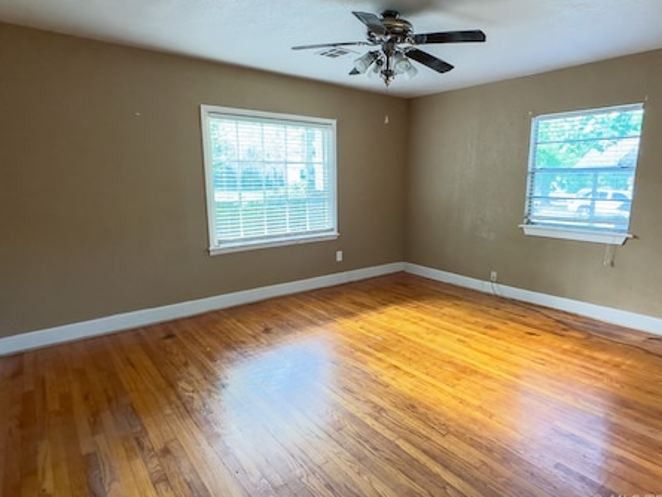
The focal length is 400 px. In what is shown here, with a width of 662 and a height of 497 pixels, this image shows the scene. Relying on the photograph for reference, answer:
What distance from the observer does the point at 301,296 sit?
4.72 m

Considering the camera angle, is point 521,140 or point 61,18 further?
point 521,140

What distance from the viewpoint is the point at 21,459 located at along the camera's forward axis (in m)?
2.10

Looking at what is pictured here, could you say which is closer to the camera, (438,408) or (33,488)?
(33,488)

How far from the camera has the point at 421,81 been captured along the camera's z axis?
4465 mm

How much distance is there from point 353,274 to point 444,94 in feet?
8.62

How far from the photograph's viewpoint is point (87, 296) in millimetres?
3591

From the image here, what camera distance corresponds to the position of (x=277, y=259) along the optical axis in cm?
468

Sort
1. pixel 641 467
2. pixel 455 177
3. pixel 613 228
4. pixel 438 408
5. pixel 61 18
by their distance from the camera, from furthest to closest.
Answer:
pixel 455 177, pixel 613 228, pixel 61 18, pixel 438 408, pixel 641 467

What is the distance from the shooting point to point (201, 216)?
408cm

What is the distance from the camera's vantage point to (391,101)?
533 centimetres

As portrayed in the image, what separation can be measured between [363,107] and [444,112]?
104cm

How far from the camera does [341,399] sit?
2.53 metres

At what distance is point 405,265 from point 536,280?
2.00 m

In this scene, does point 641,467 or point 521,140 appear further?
point 521,140

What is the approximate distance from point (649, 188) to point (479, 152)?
1797 mm

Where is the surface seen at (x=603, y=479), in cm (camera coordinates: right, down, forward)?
(127, 108, 179)

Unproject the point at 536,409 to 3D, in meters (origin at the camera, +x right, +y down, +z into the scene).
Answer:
(1.25, 0.98, 2.34)

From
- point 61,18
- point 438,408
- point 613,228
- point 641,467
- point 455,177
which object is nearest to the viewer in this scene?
point 641,467

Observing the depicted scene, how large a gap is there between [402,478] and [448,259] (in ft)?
12.3

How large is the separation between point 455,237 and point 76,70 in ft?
14.1

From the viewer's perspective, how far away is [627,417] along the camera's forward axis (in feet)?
7.35

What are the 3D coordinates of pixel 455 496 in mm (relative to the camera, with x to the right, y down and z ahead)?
(556, 1090, 1729)
